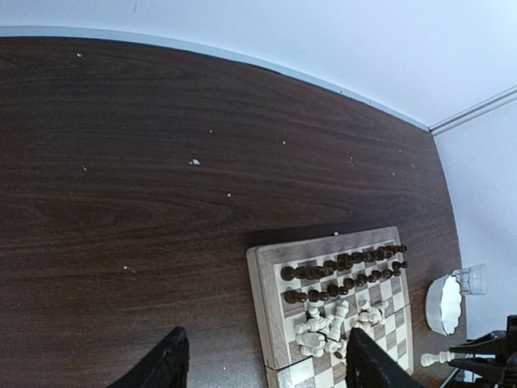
- What translation of the gripper, in its own frame, lands the fingertips on the board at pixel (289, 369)?
- Right by 2.5 centimetres / down by 20.1 centimetres / forward by 10.6 centimetres
